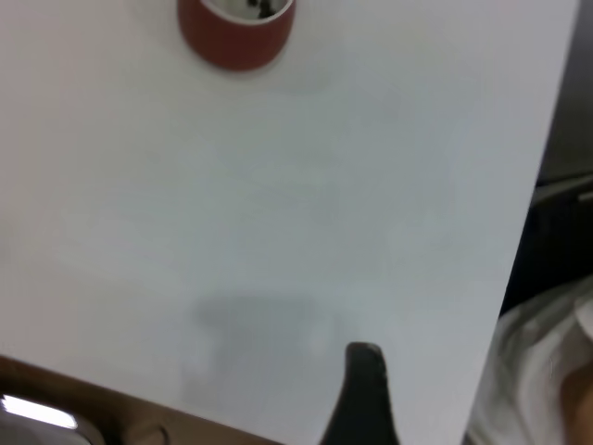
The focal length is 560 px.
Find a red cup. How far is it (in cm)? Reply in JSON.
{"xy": [235, 37], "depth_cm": 42.7}
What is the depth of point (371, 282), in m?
0.489
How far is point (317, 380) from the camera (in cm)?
47.2
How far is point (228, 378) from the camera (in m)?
0.458
